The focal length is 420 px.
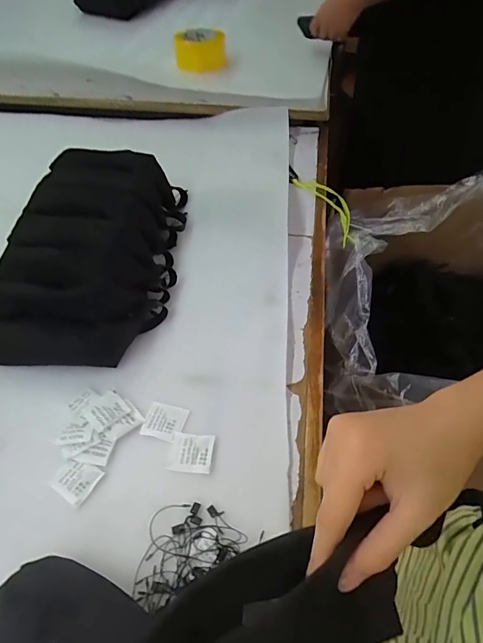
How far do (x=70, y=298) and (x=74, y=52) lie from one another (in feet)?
3.307

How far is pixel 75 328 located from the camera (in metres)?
0.473

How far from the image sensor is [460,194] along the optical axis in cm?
97.2

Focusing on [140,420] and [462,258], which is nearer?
[140,420]

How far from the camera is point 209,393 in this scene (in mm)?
469

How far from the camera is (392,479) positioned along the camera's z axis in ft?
0.748

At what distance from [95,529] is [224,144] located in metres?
0.711

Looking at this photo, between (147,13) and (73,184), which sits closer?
(73,184)

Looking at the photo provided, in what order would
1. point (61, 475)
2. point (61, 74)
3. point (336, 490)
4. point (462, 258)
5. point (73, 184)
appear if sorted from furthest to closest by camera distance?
point (462, 258)
point (61, 74)
point (73, 184)
point (61, 475)
point (336, 490)

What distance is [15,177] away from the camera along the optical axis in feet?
2.838

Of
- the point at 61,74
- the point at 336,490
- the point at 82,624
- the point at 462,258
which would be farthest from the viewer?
the point at 462,258

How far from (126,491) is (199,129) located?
0.688m

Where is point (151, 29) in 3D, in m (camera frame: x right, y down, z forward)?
(-0.238, -0.778, 1.108)

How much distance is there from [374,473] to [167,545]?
23.6 centimetres

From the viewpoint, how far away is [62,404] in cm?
46.2

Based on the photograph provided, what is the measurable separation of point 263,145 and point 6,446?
2.177ft

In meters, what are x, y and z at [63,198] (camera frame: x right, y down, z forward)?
(-0.243, -0.168, 0.569)

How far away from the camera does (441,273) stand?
112.5 centimetres

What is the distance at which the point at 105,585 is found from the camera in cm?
32.7

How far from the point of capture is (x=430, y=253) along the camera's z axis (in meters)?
1.064

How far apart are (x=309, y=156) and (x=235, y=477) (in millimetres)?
603

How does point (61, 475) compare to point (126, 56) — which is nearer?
point (61, 475)

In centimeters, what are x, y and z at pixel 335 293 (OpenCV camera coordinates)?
(18.0, -5.4, 79.8)
